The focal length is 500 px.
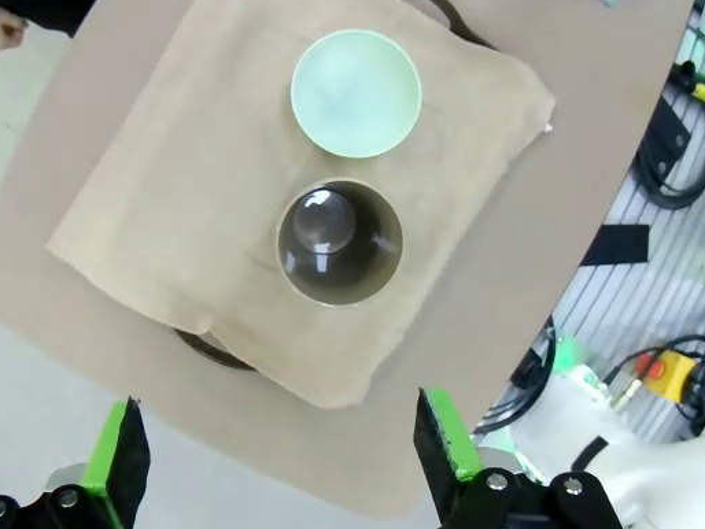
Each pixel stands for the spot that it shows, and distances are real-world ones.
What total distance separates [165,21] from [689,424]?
1.018m

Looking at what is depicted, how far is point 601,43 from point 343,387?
0.485 m

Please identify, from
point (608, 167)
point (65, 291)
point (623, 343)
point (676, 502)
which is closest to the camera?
point (676, 502)

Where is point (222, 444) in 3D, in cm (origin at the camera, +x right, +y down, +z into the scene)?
(-14.1, 19.9, 51.2)

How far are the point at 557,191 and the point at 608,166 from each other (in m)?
0.076

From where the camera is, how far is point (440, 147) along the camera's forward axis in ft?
1.573

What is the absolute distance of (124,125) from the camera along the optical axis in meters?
0.446

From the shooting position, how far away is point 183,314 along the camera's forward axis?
46.9 centimetres

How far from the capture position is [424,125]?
475 millimetres

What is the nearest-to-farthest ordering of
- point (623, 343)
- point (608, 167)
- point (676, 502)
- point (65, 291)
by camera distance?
point (676, 502), point (65, 291), point (608, 167), point (623, 343)

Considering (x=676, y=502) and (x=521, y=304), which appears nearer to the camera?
(x=676, y=502)

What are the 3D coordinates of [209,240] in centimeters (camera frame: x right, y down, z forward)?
(-13.9, -2.4, 47.2)

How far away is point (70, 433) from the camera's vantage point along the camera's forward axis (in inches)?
53.24

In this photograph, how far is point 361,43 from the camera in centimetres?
41.1

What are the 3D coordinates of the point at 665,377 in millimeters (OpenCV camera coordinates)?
(500, 176, 669)

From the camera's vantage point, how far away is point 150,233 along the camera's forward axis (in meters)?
0.464

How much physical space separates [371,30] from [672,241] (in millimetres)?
592

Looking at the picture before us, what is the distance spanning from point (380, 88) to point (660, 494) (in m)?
0.485

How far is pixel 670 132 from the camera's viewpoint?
656 mm

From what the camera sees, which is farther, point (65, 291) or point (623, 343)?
point (623, 343)

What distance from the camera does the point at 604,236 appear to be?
670mm

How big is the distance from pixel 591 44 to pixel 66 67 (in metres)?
0.575

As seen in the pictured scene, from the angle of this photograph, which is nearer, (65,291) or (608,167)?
(65,291)
